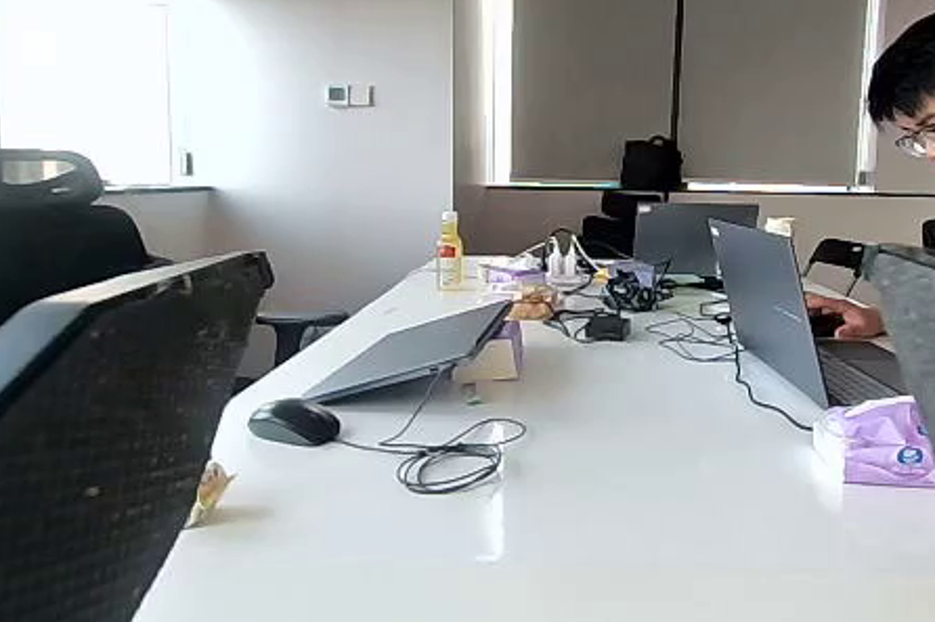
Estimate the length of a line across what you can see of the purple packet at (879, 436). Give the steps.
True size ≈ 8.0 cm
Edge pixels: (879, 401), (879, 484)
Apparent size = 484 − 401 = 83 px
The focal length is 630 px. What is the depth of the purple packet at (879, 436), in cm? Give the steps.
Distance from the camera = focal length × true size ÷ apparent size = 630 × 8.0 ÷ 83 = 60.7 cm
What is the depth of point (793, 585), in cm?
47.5
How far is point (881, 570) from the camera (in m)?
0.497
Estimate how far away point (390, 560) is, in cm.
49.1
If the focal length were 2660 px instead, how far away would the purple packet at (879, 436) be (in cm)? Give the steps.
Distance from the camera = focal length × true size ÷ apparent size = 2660 × 8.0 ÷ 83 = 256.4 cm
